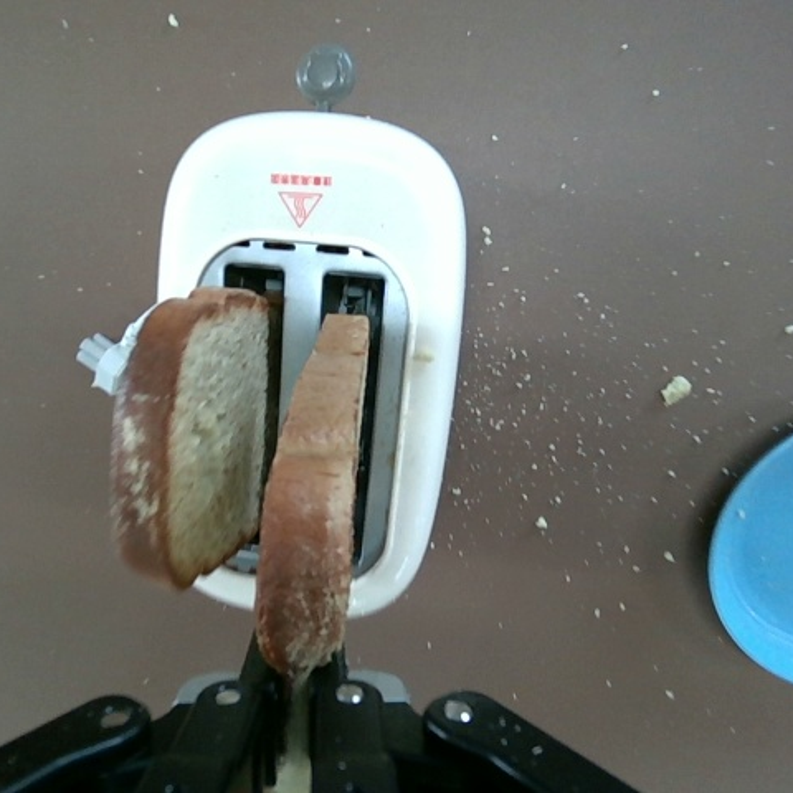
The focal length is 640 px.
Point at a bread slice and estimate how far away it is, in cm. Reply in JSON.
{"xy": [190, 400], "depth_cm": 20.9}
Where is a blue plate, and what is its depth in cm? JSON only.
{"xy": [788, 537], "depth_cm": 41.5}
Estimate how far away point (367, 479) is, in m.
0.28
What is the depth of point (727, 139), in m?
0.37
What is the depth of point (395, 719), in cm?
11.6
